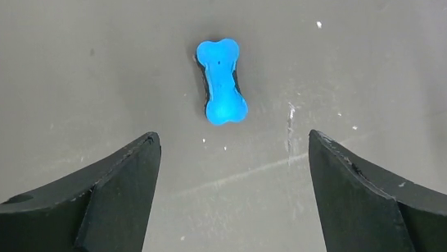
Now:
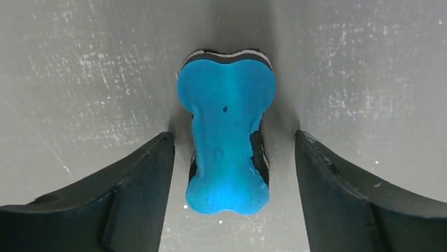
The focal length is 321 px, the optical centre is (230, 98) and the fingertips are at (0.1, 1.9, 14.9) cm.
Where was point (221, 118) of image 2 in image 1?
[218, 67]
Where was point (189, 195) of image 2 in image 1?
[208, 112]
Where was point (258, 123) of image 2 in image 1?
[234, 66]
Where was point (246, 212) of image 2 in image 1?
[237, 119]
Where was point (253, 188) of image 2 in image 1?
[238, 103]
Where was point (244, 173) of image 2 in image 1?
[233, 95]
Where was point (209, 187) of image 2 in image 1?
[217, 106]
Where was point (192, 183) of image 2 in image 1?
[208, 105]
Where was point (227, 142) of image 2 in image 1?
[222, 79]
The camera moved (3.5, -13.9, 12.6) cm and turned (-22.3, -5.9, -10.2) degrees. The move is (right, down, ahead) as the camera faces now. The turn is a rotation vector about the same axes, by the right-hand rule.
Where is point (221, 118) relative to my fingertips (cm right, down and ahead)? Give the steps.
Match in image 1: (218, 67)
Lens distortion: small
Without the rotation = (218, 67) rotated by (22.3, 5.9, 10.2) degrees = (271, -70)
Parallax in y = -70 - 118 = -188 px
Pixels from centre = -70 - 98 = -168 px
Depth = (focal length * move down - pixels from centre * move ahead) / parallax = (321 * (-13.9) - (-168) * 12.6) / (-188) = (-4461.9 - (-2116.8)) / (-188) = -2345.1 / (-188) = 12.5 cm
Right of the camera = (x - centre x) * depth / focal length = (221 - 230) * 12.5 / 321 = -0.4 cm
Down from the camera = (y - centre y) * depth / focal length = (118 - 98) * 12.5 / 321 = 0.8 cm
Offset = (right, down, depth) - fingertips = (-0.4, 0.8, 12.5) - (0.1, 1.9, 14.9) = (-0.5, -1.1, -2.4) cm
Between the fingers? no
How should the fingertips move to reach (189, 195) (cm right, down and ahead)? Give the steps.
Match in image 1: (208, 112)
Lens distortion: small
Without the rotation = (208, 112) rotated by (22.3, 5.9, 10.2) degrees = (250, -18)
Parallax in y = -18 - 195 = -213 px
Pixels from centre = -18 - 98 = -116 px
Depth = (focal length * move down - pixels from centre * move ahead) / parallax = (321 * (-13.9) - (-116) * 12.6) / (-213) = (-4461.9 - (-1461.6)) / (-213) = -3000.3 / (-213) = 14.1 cm
Right of the camera = (x - centre x) * depth / focal length = (189 - 230) * 14.1 / 321 = -1.8 cm
Down from the camera = (y - centre y) * depth / focal length = (195 - 98) * 14.1 / 321 = 4.3 cm
Offset = (right, down, depth) - fingertips = (-1.8, 4.3, 14.1) - (0.1, 1.9, 14.9) = (-1.9, 2.4, -0.8) cm
Between the fingers? yes
